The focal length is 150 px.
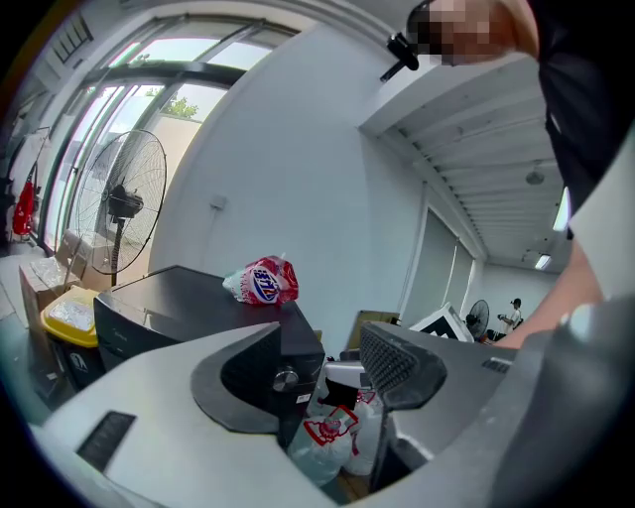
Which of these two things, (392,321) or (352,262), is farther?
(392,321)

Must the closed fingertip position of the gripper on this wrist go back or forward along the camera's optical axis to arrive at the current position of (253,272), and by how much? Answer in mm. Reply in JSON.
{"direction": "forward", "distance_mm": 395}

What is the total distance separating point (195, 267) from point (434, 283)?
3071 mm

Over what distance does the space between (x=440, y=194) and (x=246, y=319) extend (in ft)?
8.421

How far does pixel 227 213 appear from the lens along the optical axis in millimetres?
867

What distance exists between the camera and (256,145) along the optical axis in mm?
882

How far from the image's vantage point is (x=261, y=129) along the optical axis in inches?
34.49

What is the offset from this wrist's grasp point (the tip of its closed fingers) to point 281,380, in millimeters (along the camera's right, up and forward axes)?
(-95, -225, 152)

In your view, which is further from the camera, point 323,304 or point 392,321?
point 392,321

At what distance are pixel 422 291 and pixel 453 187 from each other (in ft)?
5.504

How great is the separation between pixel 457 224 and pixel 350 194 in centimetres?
249.3

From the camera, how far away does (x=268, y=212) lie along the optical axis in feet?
3.181

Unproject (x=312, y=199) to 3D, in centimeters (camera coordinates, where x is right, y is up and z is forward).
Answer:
(-6.8, 39.6, 107.9)

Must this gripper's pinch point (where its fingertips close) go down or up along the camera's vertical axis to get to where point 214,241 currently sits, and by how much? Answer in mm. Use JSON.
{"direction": "up", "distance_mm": 126}

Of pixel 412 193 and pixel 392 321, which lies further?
pixel 412 193

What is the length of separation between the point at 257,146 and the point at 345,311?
1.499 meters

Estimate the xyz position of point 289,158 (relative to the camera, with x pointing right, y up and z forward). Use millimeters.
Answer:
(-234, 697, 981)

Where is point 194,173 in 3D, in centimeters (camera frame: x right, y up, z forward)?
(-83.4, 52.9, 74.6)

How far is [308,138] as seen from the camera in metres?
1.016

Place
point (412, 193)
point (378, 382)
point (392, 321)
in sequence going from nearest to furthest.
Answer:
point (378, 382) → point (392, 321) → point (412, 193)

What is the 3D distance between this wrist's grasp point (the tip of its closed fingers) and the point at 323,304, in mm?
1136

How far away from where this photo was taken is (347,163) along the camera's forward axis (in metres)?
1.171

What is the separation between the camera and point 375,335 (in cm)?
7.8

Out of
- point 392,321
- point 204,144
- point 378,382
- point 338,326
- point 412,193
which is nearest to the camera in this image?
point 378,382

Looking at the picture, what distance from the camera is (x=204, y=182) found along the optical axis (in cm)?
78.3

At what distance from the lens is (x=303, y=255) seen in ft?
3.569

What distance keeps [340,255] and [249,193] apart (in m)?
0.822
